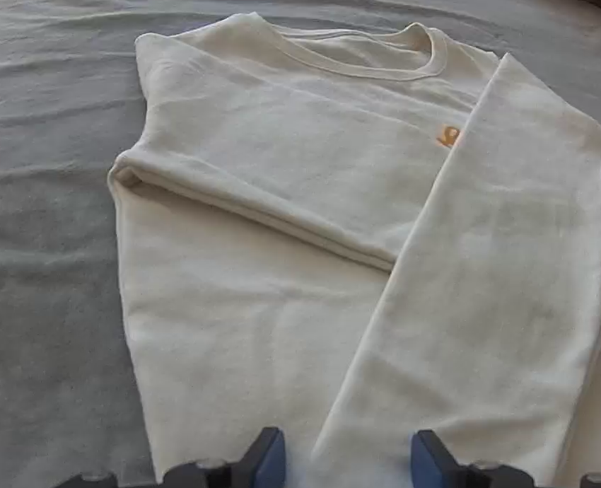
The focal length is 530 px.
camera range to the spot at column 457, row 114: 32.8 cm
the spot at column 31, row 7 rearward offset from the spot at column 83, row 402: 20.3 cm
the spot at column 307, row 269-the spot at column 467, row 177 closer to camera: The spot at column 307, row 269
estimated depth of the spot at column 411, row 150: 27.6 cm
depth reading for the spot at column 239, row 159: 24.8 cm
true distance the spot at column 239, row 159 to the spot at column 411, row 150: 9.2 cm
